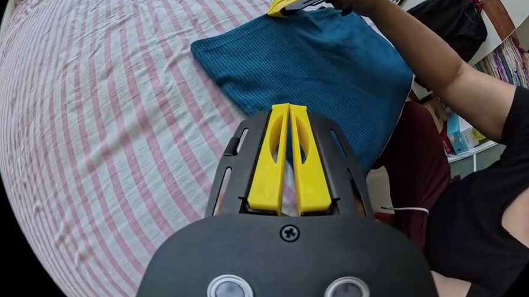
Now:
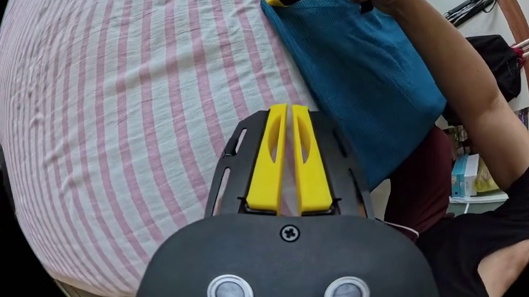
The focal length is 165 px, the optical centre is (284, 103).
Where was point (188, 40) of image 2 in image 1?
[131, 109]
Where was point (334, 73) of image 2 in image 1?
[275, 97]
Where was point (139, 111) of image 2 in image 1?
[110, 185]
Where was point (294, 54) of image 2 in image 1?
[228, 92]
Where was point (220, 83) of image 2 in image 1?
[169, 142]
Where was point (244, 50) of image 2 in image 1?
[182, 103]
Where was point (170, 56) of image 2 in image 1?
[121, 128]
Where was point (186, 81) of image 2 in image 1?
[139, 149]
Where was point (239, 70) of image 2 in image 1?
[182, 123]
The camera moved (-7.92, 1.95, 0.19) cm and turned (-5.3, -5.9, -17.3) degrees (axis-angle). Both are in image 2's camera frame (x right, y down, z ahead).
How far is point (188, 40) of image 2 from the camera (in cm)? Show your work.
Same point in image 1: (131, 109)
Lens distortion: too large to triangulate
Depth ≈ 26.2 cm
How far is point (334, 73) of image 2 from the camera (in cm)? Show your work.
Same point in image 1: (275, 97)
Lens distortion: small
Corrected for the turn = (275, 97) rotated by (5.3, 5.9, 17.3) degrees = (296, 82)
Parallax in x = 296 − 334 = -38 px
Pixels from centre = 296 − 284 = 12 px
Depth = (focal length × move right − pixels from centre × move ahead) / parallax = (165 × (-7.92) − 12 × 0.19) / (-38) = (-1306.8 − 2.28) / (-38) = -1309.08 / (-38) = 34.4 cm
